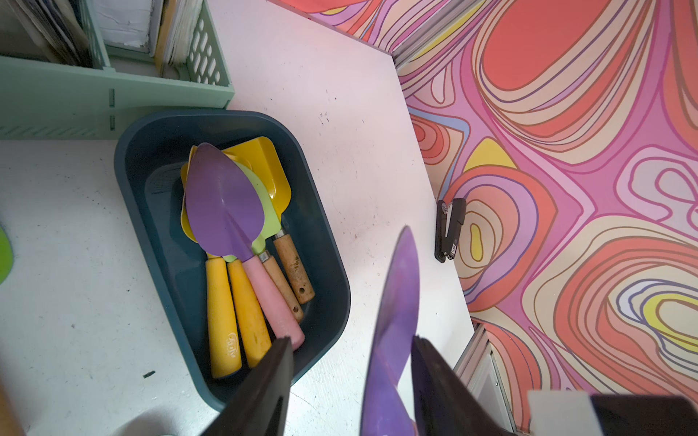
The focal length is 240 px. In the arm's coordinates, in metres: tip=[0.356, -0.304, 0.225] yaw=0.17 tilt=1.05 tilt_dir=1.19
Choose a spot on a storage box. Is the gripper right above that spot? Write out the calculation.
Storage box: pixel (125, 158)
Where the gripper would land: (211, 330)
Offset right in the image: about -0.089 m
Offset up in the image: about 0.112 m
Image right, in the arm's axes = (cos(yaw), sin(yaw)) = (cos(0.17), sin(0.17)) = (0.986, 0.169)
Image up, in the arm's axes = (-sin(yaw), cos(yaw)) = (-0.169, 0.986)
Move = offset right * image right + offset up * image up = -0.089 * (0.986, 0.169) + 0.112 * (-0.169, 0.986) = (-0.107, 0.095) m
Goal = tip + move = (0.356, -0.304) + (-0.107, 0.095) = (0.249, -0.209) m
Length of the move = sqrt((-0.107)^2 + 0.095^2) = 0.143 m
Lined up (within 0.02 m)? 0.143 >= 0.02, so no
